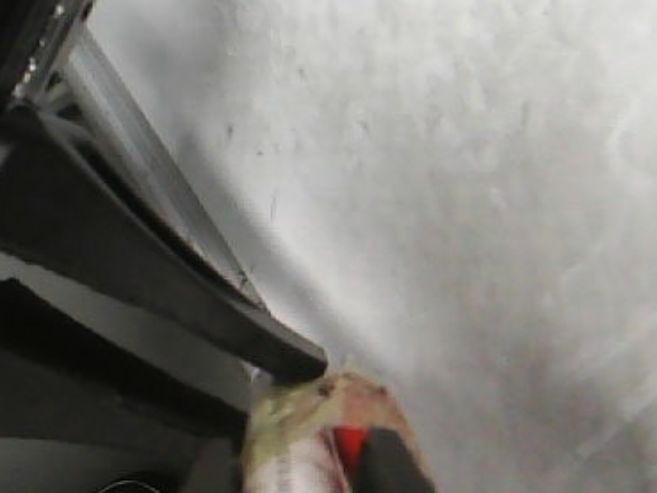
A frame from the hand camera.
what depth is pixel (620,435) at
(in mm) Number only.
181
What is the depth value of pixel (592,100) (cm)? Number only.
17.5
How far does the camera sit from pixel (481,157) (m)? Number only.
0.194
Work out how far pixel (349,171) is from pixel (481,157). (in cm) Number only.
3.9
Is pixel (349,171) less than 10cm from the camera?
no
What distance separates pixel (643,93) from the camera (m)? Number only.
0.168
